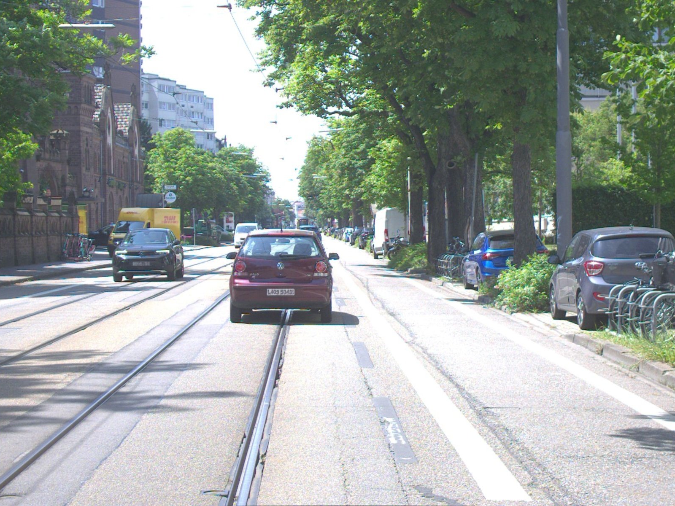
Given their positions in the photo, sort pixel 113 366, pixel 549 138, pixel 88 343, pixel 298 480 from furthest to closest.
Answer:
pixel 549 138 > pixel 88 343 > pixel 113 366 > pixel 298 480

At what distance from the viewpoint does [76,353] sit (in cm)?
1753

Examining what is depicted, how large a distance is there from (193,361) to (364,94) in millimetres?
45726

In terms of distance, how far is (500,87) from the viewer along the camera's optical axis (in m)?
28.6

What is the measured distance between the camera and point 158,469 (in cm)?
909

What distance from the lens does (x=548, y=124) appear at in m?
28.3

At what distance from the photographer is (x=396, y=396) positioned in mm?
12954

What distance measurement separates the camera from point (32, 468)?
9165 mm

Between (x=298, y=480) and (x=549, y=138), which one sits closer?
(x=298, y=480)

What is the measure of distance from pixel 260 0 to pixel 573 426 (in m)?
36.4

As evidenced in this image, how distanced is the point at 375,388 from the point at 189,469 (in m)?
4.79

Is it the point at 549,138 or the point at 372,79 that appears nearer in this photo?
the point at 549,138

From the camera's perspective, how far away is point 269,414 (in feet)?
39.2

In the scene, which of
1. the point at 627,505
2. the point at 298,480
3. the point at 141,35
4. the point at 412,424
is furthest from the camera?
the point at 141,35

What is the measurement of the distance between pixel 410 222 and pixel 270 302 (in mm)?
48547

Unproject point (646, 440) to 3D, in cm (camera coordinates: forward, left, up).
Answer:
(1069, -228, -137)

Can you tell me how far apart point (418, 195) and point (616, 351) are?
51.5m

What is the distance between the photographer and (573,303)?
76.1 ft

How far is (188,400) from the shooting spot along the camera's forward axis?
12.7 meters

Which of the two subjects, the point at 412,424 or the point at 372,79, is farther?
the point at 372,79

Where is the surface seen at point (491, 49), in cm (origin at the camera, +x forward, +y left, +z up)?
(2813, -300, 394)

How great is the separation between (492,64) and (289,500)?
21.1m

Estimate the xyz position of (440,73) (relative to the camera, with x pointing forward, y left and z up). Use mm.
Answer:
(38204, -2712, 4719)
